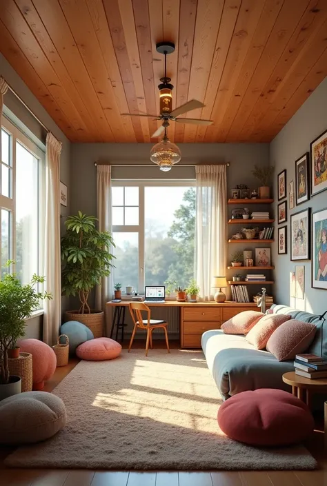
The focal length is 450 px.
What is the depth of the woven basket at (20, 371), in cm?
378.5
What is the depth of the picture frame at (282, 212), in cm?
601.2
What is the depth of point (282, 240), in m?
5.988
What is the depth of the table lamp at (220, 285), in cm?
643.4
